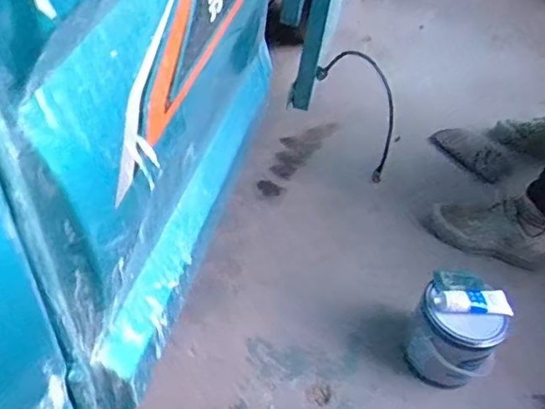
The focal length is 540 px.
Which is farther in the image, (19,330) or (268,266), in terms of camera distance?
(268,266)

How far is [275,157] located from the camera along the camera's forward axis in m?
1.50

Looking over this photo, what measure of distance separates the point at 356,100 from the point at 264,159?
0.29 metres

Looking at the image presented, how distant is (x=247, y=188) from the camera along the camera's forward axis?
1.36 m

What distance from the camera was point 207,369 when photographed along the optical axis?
3.369ft

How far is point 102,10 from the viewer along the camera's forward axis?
0.39 meters

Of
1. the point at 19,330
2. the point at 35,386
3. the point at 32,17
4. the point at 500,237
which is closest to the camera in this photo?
the point at 32,17

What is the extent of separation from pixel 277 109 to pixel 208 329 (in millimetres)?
684

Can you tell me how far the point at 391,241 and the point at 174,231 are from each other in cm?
81.0

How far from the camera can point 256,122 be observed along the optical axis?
973mm

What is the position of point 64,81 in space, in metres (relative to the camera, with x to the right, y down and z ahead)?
(-0.139, -0.083, 0.369)

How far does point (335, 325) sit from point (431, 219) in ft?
1.36

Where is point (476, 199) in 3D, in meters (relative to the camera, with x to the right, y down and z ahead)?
(0.518, -0.014, 1.364)

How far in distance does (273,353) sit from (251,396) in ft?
0.33

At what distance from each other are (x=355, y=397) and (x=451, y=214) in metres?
0.55

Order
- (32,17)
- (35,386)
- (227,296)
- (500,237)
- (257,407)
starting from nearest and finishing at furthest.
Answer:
(32,17)
(35,386)
(257,407)
(227,296)
(500,237)

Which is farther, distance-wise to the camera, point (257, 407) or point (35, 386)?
point (257, 407)

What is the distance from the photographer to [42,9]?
0.29m

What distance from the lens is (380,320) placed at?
1113mm

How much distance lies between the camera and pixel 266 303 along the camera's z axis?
113.5 centimetres

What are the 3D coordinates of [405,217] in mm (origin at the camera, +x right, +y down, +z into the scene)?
(334, 32, 1360)

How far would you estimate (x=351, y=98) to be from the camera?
4.747 feet

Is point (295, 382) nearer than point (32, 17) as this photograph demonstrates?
No
